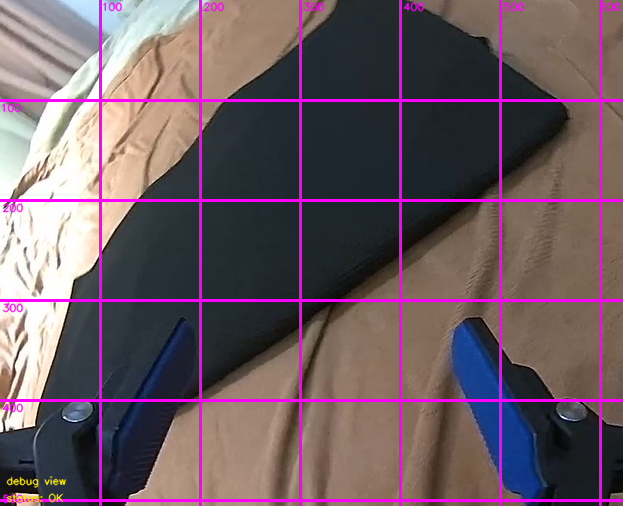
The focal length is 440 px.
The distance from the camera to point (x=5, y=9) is 132 cm.
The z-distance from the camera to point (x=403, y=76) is 28 cm.
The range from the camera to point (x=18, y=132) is 165 cm.
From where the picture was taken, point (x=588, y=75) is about 19 cm away.
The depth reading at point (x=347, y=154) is 29 cm.
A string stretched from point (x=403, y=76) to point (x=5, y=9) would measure 187 cm.
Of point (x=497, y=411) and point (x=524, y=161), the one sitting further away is point (x=524, y=161).
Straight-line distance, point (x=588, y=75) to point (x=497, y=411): 19 cm.
